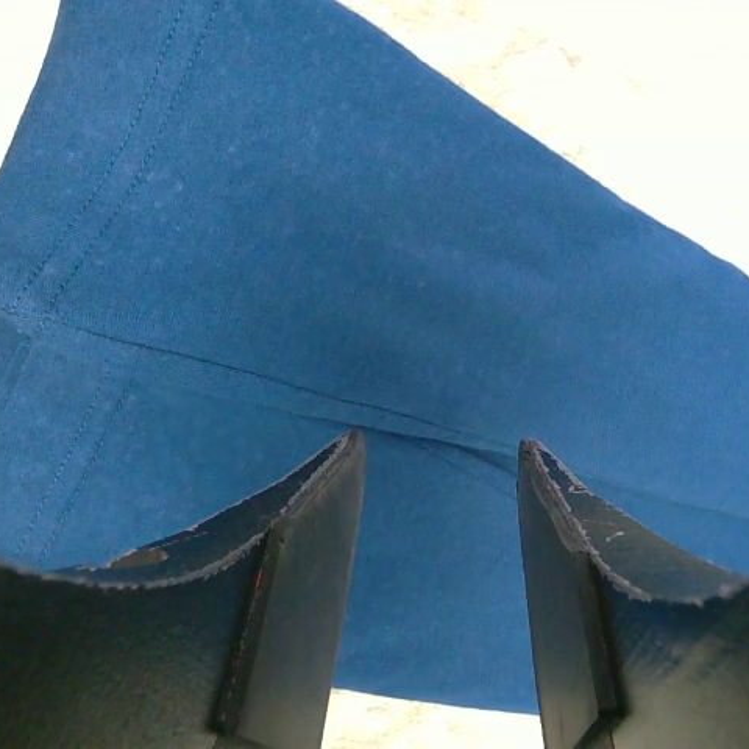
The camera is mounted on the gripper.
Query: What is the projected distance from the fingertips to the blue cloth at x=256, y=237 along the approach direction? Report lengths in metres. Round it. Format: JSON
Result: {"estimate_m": 0.06}
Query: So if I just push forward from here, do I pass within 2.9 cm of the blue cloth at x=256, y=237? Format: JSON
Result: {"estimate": false}
